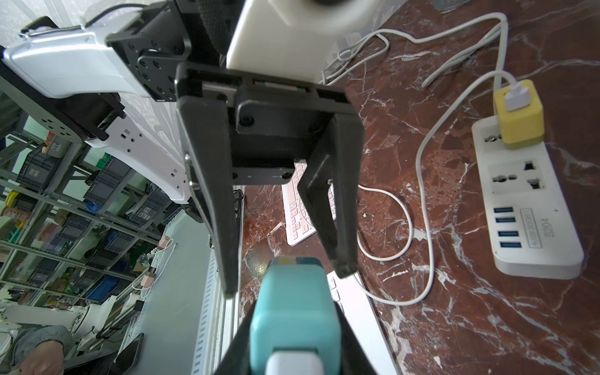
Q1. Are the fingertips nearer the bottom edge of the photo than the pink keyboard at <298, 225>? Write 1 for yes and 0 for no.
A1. 1

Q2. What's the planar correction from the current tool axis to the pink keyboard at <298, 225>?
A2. 0.008 metres to the right, 0.152 metres down

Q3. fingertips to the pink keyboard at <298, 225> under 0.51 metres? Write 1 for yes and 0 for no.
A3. 1

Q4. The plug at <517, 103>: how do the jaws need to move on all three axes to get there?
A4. 0.191 metres to the right, 0.068 metres up, 0.131 metres forward

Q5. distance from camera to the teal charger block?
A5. approx. 0.060 metres

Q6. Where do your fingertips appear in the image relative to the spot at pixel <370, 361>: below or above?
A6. above

